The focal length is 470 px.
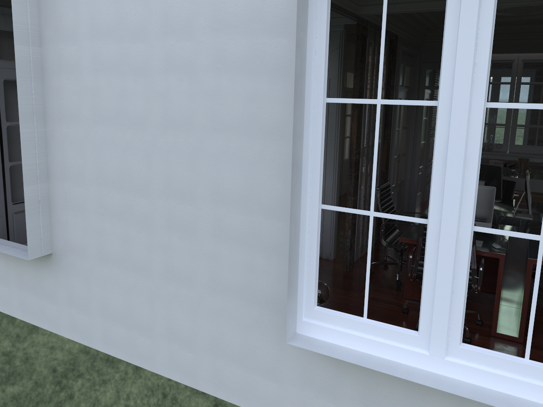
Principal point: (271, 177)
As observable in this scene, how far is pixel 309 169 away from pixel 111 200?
1.64 m

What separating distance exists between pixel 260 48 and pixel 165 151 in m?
0.93

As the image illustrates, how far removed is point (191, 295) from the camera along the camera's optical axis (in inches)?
122

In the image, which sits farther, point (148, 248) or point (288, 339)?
point (148, 248)

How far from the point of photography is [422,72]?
7.43 m

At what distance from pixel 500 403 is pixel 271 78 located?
190cm

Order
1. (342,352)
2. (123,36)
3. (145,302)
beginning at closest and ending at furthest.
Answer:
(342,352)
(123,36)
(145,302)

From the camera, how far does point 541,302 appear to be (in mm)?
4683

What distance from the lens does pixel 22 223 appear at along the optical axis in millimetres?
5268

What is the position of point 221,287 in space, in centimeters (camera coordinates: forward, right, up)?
(297, -32, -70)

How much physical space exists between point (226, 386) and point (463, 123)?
2206 mm

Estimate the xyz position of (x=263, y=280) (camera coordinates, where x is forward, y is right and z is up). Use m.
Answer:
(2.81, -0.05, -0.61)

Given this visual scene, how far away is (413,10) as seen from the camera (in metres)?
4.38

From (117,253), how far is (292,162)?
68.1 inches

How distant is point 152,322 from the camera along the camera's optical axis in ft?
10.9

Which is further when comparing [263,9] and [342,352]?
[263,9]

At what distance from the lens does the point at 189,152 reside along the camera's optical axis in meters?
2.94

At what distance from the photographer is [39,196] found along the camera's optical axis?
3.60 metres

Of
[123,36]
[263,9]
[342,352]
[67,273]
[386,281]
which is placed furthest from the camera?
[386,281]

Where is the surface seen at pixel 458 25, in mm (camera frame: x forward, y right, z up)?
(1991, 793, 645)

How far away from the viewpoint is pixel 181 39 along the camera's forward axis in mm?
2853

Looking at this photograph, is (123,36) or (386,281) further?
(386,281)

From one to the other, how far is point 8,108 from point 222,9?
3807 millimetres
